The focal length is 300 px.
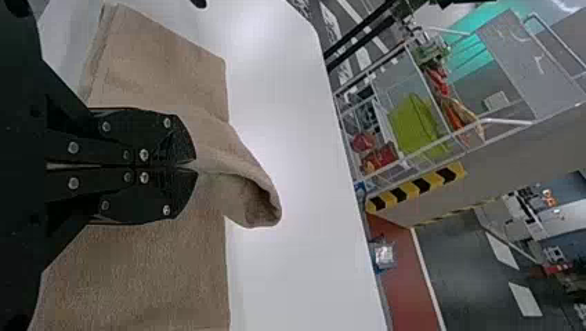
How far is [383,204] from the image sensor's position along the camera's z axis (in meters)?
2.45

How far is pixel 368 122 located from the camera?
259.7 centimetres

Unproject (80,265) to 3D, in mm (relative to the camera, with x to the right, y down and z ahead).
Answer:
(-179, 84, 246)

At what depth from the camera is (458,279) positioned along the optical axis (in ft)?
11.70

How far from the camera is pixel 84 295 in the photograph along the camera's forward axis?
0.789 ft

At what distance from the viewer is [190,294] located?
29.5 centimetres

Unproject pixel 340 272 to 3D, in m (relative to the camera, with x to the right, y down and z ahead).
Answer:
(0.074, 0.187, 0.517)

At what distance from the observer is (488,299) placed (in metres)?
4.05

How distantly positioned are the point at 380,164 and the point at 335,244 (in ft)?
4.45

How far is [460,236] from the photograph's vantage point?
450.8 centimetres

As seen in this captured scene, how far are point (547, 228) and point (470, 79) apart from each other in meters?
9.97

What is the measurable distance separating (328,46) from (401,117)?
2.48 meters

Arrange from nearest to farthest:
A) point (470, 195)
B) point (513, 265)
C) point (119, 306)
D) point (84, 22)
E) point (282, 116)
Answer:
point (119, 306), point (84, 22), point (282, 116), point (470, 195), point (513, 265)

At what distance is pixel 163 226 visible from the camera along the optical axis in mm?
305

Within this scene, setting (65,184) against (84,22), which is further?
(84,22)

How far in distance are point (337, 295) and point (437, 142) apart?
48.87 inches

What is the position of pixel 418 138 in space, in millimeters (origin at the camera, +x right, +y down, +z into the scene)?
(647, -138, 1607)

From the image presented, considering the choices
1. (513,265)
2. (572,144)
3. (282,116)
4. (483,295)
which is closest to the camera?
(282,116)

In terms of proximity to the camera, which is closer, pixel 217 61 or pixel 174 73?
pixel 174 73

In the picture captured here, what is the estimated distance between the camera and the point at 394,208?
2594mm

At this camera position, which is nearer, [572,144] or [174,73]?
[174,73]

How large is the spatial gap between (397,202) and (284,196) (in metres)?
2.08

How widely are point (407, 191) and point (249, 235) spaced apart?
6.957 ft
